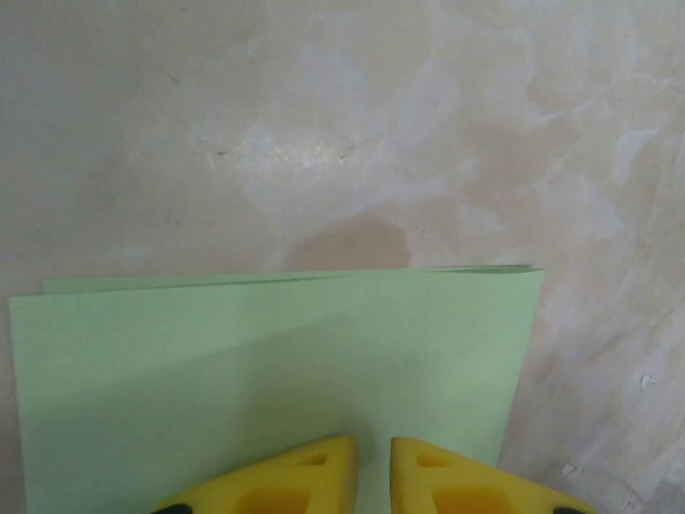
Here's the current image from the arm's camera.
the sheet @ (270, 357) up/down from approach axis (gripper frame) ... up 30 millimeters
the sheet @ (270, 357) left-right relation to gripper ... left
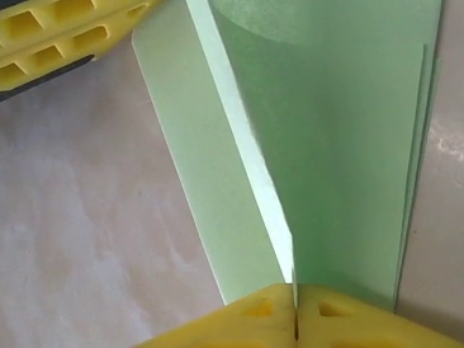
the paper @ (328, 66) up/down from approach axis (gripper frame) ... up 37 millimeters
